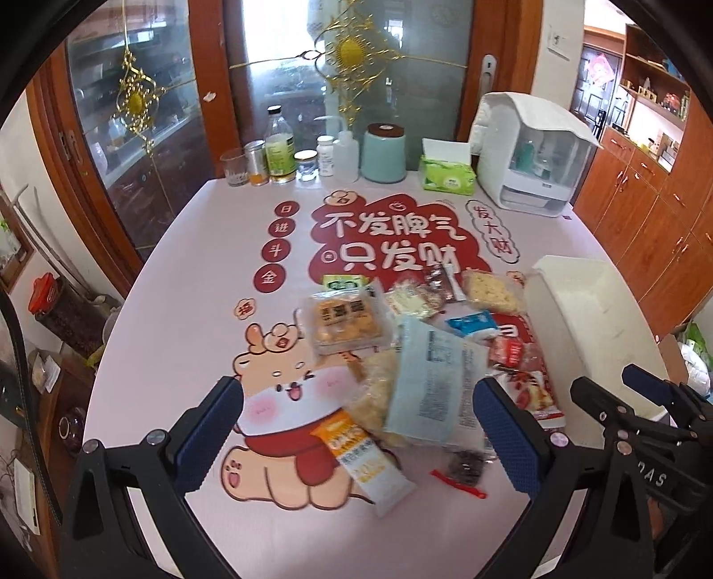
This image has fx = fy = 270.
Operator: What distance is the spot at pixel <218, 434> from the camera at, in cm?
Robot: 8.2
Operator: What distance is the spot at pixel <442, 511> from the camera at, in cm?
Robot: 22.7
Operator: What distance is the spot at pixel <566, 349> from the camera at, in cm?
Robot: 28.2
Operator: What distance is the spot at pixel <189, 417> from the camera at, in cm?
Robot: 7.4
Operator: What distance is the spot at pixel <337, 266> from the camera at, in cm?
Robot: 44.8
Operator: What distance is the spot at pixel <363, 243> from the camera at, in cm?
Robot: 48.4
